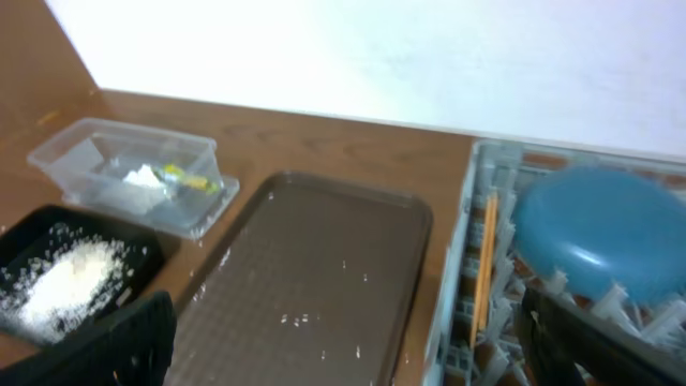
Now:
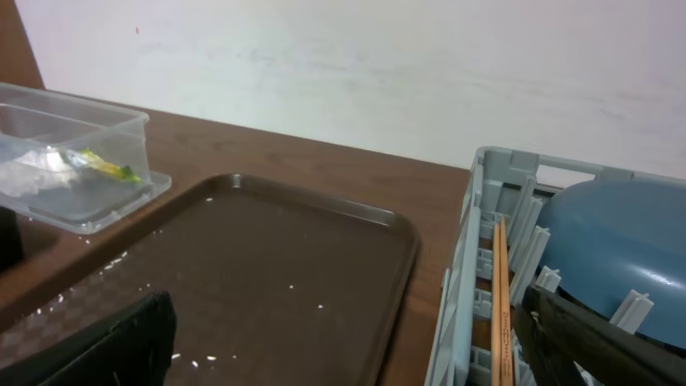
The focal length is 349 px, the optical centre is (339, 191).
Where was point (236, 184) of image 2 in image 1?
[289, 180]
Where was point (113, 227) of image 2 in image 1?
[213, 231]
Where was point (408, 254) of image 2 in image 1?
[423, 230]
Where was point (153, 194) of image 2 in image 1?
[229, 197]
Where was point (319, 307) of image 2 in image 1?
[364, 279]
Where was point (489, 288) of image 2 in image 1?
[478, 257]
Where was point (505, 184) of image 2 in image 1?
[498, 167]
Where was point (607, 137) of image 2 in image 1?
[594, 104]
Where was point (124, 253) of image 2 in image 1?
[228, 251]
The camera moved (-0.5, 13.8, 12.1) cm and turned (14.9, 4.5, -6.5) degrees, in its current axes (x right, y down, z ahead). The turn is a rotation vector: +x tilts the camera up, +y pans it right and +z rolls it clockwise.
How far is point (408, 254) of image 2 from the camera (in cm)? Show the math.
Match in image 1: (423, 230)
Lens distortion: small
With the camera's turn undone = (423, 230) rotated by (-14.9, -4.5, 6.5) degrees = (389, 334)
Shift in y = 334 - 254 = 80 px
Pixels from centre = 334 - 191 = 143 px
Depth = (focal length * move down - pixels from centre * move ahead) / shift = (349 * 13.8 - 143 * 12.1) / 80 = (4816.2 - 1730.3) / 80 = 3085.9 / 80 = 38.6 cm
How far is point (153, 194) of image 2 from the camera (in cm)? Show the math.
Match in image 1: (229, 197)
Lens distortion: small
With the camera's turn undone = (229, 197) rotated by (-14.9, -4.5, 6.5) degrees = (188, 276)
Shift in y = 276 - 194 = 82 px
Pixels from centre = 276 - 191 = 85 px
Depth = (focal length * move down - pixels from centre * move ahead) / shift = (349 * 13.8 - 85 * 12.1) / 82 = (4816.2 - 1028.5) / 82 = 3787.7 / 82 = 46.2 cm
